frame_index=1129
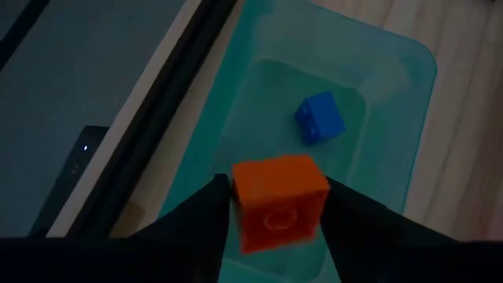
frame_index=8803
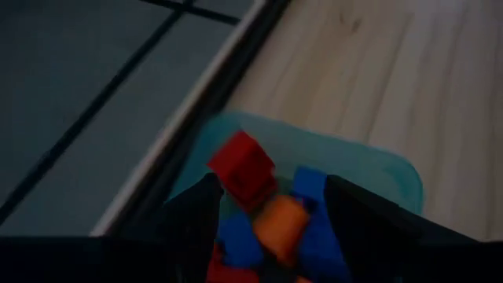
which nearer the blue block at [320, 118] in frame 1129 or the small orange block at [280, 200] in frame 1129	The small orange block
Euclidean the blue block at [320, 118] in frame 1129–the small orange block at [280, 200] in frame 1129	109 millimetres
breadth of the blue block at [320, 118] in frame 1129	34 millimetres
